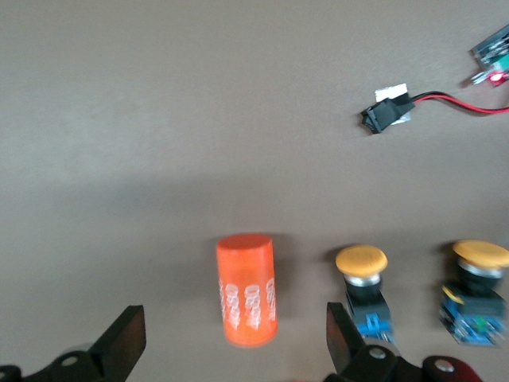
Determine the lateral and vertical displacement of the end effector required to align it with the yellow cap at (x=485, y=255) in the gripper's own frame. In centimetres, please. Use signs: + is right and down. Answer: +18.8, -0.9
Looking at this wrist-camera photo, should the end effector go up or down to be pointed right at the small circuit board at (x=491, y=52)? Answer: up
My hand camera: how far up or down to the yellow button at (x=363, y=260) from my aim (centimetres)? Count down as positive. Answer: -0.3
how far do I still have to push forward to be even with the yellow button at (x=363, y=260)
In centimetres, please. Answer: 8.0
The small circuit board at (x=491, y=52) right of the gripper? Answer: yes
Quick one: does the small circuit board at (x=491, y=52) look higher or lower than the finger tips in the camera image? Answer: higher
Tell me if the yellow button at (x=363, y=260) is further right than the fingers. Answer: yes
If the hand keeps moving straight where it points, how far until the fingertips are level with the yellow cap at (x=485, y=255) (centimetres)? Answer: 7.5
